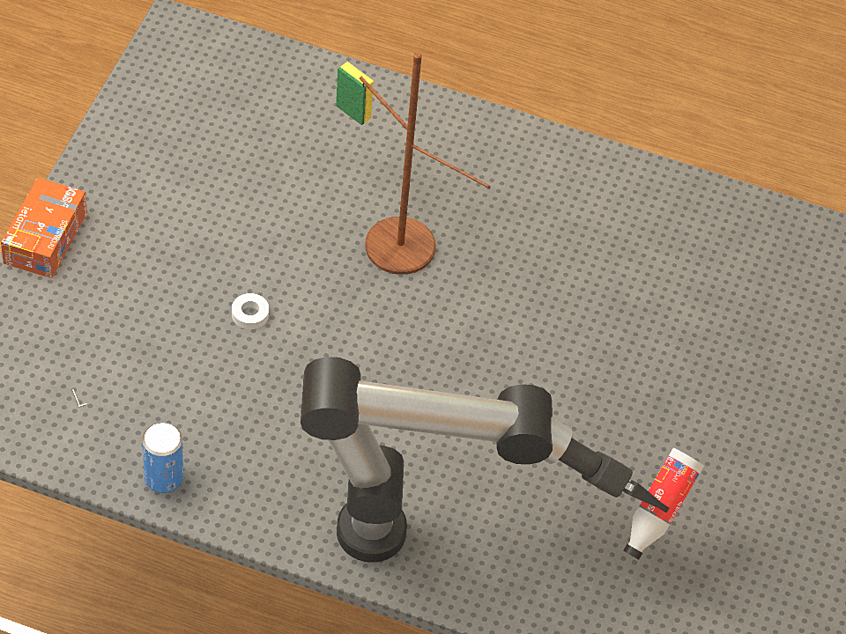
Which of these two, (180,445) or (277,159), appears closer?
(180,445)

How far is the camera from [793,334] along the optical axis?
4437mm

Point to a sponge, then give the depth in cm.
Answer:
(353, 93), 429.1 cm

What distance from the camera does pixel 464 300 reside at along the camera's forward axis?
443.5 centimetres

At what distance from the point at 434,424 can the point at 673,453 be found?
428 mm

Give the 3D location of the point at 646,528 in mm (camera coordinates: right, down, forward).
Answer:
(362, 344, 4007)

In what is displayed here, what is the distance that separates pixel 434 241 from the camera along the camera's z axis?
449.3cm

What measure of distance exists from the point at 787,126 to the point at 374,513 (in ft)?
7.75

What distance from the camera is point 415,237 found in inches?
177.00

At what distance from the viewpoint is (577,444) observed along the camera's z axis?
3.97 meters

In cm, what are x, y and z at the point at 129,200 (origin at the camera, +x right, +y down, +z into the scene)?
(-53.7, -21.4, 452.3)

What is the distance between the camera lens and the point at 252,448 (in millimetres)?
4217

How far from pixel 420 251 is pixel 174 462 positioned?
66.9 cm

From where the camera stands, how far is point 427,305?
4423 millimetres

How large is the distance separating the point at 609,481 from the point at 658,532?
0.421 feet

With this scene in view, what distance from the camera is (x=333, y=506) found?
415.8cm

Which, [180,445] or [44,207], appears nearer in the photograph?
[180,445]

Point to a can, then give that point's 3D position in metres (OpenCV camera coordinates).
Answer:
(163, 457), at (-0.427, 0.231, 4.061)

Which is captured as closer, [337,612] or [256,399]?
[256,399]
